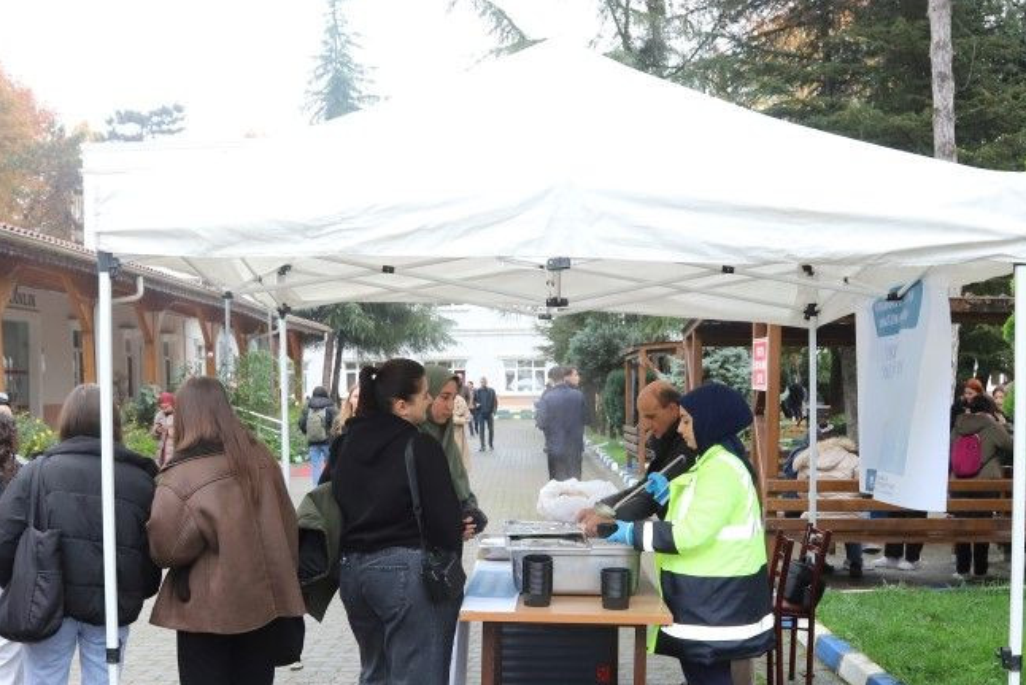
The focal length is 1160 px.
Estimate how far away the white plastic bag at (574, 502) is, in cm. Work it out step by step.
Opposite edges: (538, 492), (613, 493)
True size: about 37.1 cm
Size in the image = sqrt((613 - 538)^2 + (493 - 492)^2) = 75 px
Distance = focal length * true size / size in the image = 1160 * 37.1 / 75 = 573.8 cm
